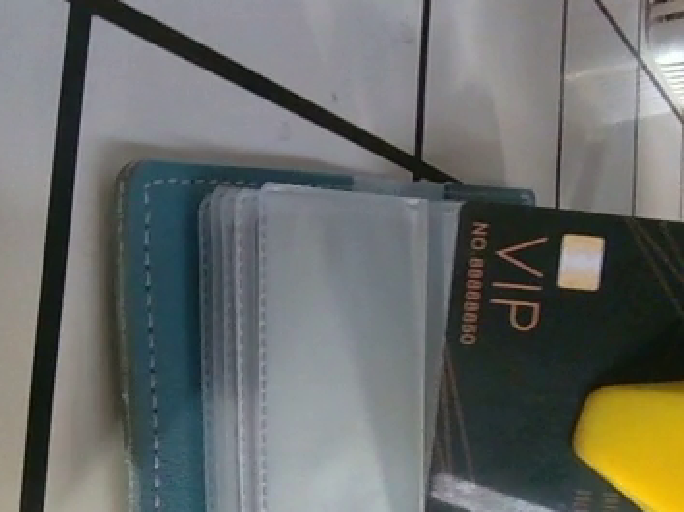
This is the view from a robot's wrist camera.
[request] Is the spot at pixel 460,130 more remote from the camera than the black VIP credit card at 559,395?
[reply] yes
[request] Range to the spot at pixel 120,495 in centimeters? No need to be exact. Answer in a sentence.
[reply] From the lens, the spot at pixel 120,495 is about 11cm away.
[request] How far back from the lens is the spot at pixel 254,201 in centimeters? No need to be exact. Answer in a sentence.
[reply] The image puts the spot at pixel 254,201 at a depth of 12cm.
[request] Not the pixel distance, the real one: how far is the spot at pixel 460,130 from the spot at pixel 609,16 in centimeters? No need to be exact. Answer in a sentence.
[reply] Between the spot at pixel 460,130 and the spot at pixel 609,16, the distance is 15cm.
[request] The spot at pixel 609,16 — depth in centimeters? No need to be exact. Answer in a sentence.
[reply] The camera sees the spot at pixel 609,16 at a depth of 33cm.
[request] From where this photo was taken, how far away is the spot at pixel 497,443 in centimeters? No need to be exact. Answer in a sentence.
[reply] Seen from the camera, the spot at pixel 497,443 lies at a depth of 16cm.
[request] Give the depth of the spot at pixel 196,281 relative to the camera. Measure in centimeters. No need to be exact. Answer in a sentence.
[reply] The camera sees the spot at pixel 196,281 at a depth of 11cm.
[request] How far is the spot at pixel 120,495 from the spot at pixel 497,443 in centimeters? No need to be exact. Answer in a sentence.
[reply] The Euclidean distance from the spot at pixel 120,495 to the spot at pixel 497,443 measures 8cm.
